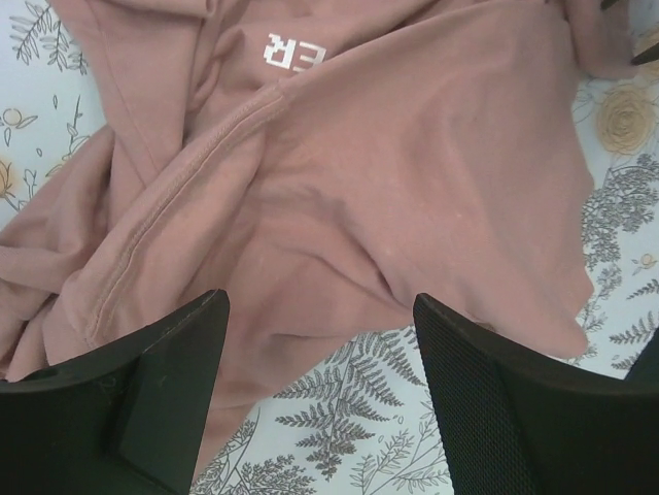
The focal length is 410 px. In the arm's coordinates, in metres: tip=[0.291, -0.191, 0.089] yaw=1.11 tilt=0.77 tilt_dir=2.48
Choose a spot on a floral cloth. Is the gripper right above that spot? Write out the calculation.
Floral cloth: at (351, 430)
Where the gripper would land: (298, 273)
Offset right in the image ≈ 0.035 m
Offset up in the image ≈ -0.101 m
Image right, in the arm's axes = (cos(yaw), sin(yaw)) = (cos(1.11), sin(1.11)) = (0.445, 0.896)
Image up, in the arm's axes = (-sin(yaw), cos(yaw)) = (-0.896, 0.445)
Move = offset right * image right + offset up * image up = 0.035 * (0.445, 0.896) + (-0.101) * (-0.896, 0.445) = (0.106, -0.014) m
Target = tip + move = (0.291, -0.191) + (0.106, -0.014) = (0.397, -0.205) m
Length of the move = sqrt(0.106^2 + (-0.014)^2) = 0.107 m
Lined up (within 0.02 m)? 0.107 >= 0.02, so no
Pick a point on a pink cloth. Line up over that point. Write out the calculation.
Pink cloth: at (389, 172)
Where the gripper would land: (298, 273)
Offset right in the image ≈ 0.044 m
Offset up in the image ≈ 0.050 m
Image right, in the arm's axes = (cos(yaw), sin(yaw)) = (cos(1.11), sin(1.11)) = (0.445, 0.896)
Image up, in the arm's axes = (-sin(yaw), cos(yaw)) = (-0.896, 0.445)
Move = offset right * image right + offset up * image up = 0.044 * (0.445, 0.896) + 0.050 * (-0.896, 0.445) = (-0.025, 0.062) m
Target = tip + move = (0.291, -0.191) + (-0.025, 0.062) = (0.266, -0.129) m
Length of the move = sqrt((-0.025)^2 + 0.062^2) = 0.067 m
Lined up before moving (within 0.02 m)? 0.067 >= 0.02, so no
